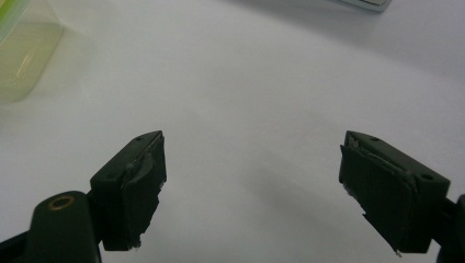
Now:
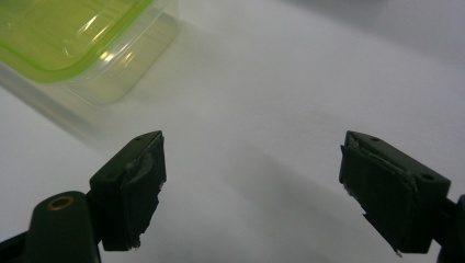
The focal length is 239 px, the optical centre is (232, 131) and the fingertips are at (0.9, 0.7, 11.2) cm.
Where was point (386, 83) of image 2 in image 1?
[384, 94]
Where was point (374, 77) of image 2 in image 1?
[372, 88]
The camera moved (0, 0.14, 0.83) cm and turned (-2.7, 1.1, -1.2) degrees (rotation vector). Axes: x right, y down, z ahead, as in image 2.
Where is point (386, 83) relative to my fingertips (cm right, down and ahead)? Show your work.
In image 1: (384, 94)
Lens distortion: small
With the camera's turn undone = (384, 94) rotated by (2.7, -1.1, 1.2) degrees = (380, 86)
Disparity in x = 380 - 386 = -6 px, too small to triangulate
Estimated depth ≈ 15.6 cm
Right of the camera ≈ 10.2 cm
Down from the camera ≈ -3.1 cm
Offset = (right, down, depth) - fingertips = (10.2, -3.1, 15.6) - (0.9, 0.7, 11.2) = (9.3, -3.8, 4.4) cm
Between the fingers? no
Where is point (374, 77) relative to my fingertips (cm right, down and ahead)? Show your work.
In image 1: (372, 88)
Lens distortion: small
With the camera's turn undone = (372, 88) rotated by (2.7, -1.1, 1.2) degrees = (368, 80)
Disparity in x = 368 - 374 = -6 px, too small to triangulate
Estimated depth ≈ 15.8 cm
Right of the camera = (x - centre x) * depth / focal length = (374 - 232) * 15.8 / 239 = 9.4 cm
Down from the camera = (y - centre y) * depth / focal length = (77 - 131) * 15.8 / 239 = -3.6 cm
Offset = (right, down, depth) - fingertips = (9.4, -3.6, 15.8) - (0.9, 0.7, 11.2) = (8.5, -4.3, 4.6) cm
Between the fingers? no
